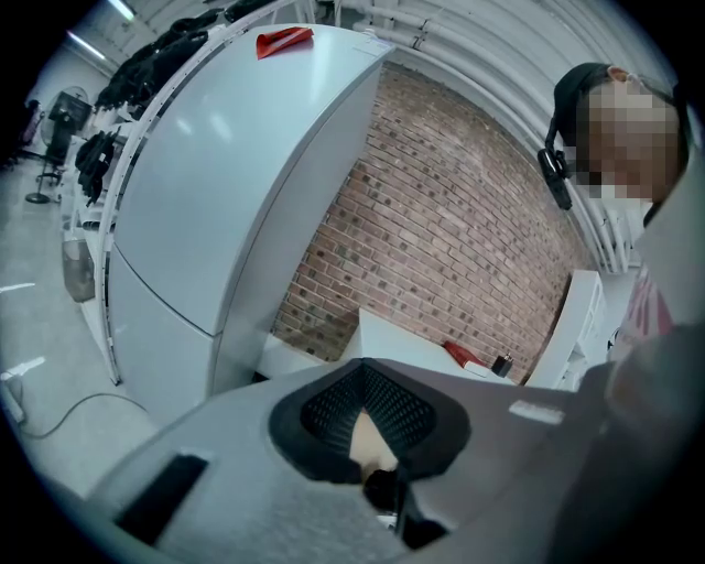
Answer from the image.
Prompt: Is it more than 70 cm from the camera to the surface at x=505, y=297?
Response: yes

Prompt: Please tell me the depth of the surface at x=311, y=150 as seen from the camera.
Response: 29.0 cm

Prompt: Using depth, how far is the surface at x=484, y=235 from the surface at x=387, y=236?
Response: 63.8 cm

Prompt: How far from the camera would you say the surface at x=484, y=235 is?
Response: 88.4 cm

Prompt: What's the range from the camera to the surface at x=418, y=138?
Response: 81.2 cm

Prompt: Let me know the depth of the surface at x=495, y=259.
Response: 90.1 cm

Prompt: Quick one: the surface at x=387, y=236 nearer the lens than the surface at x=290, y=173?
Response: no

